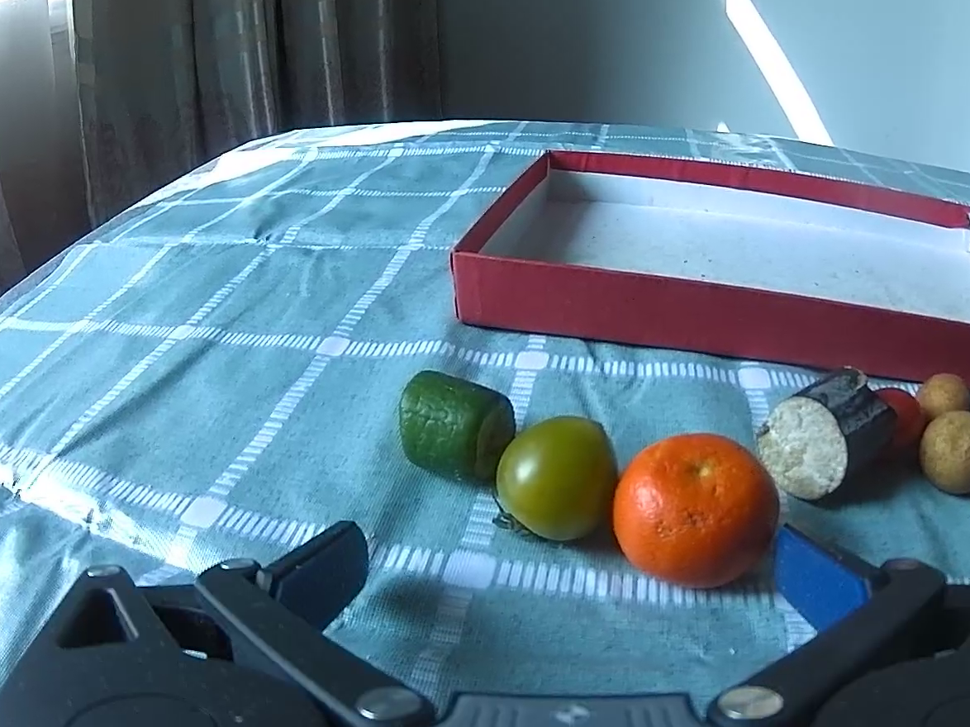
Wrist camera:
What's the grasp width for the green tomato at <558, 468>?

0.032 m

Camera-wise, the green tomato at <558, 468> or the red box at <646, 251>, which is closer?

the green tomato

